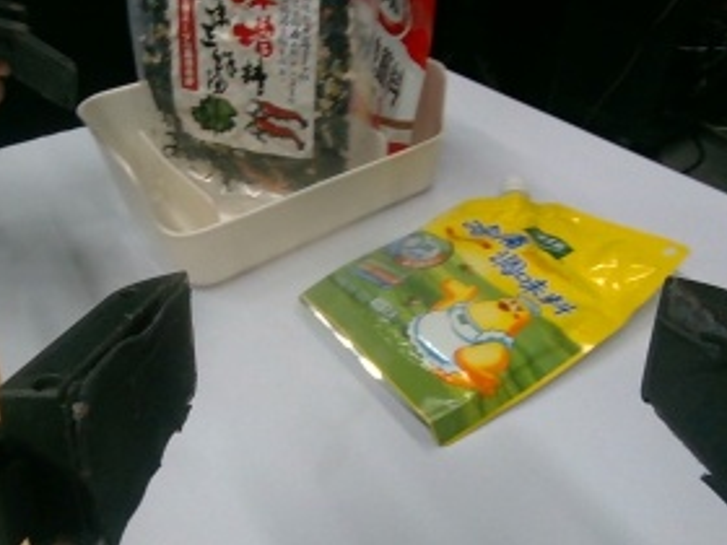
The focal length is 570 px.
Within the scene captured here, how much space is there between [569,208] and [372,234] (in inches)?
5.62

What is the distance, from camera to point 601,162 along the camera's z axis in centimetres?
47.9

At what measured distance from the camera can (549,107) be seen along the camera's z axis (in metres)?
1.64

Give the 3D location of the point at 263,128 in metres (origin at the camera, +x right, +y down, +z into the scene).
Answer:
(-0.066, -0.096, 0.376)

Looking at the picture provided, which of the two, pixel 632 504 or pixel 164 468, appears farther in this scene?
pixel 164 468

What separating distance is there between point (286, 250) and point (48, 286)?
6.40 inches

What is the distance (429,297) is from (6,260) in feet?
1.00

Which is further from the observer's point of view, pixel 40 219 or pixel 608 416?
pixel 40 219

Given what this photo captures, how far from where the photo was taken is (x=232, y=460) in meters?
0.28

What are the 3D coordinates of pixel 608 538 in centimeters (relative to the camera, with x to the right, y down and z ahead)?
(10.5, 11.4, 24.0)

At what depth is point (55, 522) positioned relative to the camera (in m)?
0.06

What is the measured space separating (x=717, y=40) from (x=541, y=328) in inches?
68.62

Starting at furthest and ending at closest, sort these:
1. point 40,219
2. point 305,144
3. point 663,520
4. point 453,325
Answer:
point 40,219
point 305,144
point 453,325
point 663,520

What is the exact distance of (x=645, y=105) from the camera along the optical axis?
1.50 m

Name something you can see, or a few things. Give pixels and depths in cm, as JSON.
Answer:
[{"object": "yellow-green spouted pouch", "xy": [494, 312], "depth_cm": 31.7}, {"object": "upright dark seaweed snack bag", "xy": [242, 60], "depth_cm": 35.4}, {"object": "cream tray", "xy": [242, 234], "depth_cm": 35.1}, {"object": "red packet", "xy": [398, 22], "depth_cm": 34.8}]

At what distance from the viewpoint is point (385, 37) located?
0.35 meters

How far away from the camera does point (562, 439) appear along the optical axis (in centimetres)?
27.7

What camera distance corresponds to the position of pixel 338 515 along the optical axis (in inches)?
9.95
